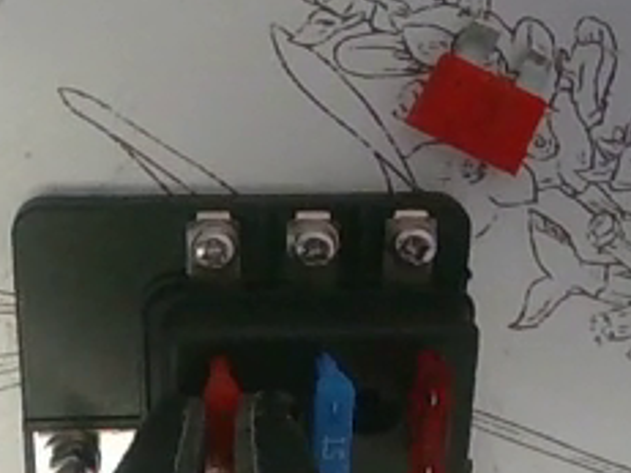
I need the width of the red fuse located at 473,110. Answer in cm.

1.2 centimetres

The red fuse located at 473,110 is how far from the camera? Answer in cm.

16.3 centimetres

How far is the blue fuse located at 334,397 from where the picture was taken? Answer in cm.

14.9 centimetres

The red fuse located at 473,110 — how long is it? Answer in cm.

1.9 centimetres

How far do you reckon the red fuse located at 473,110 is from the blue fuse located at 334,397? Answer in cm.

5.0 centimetres

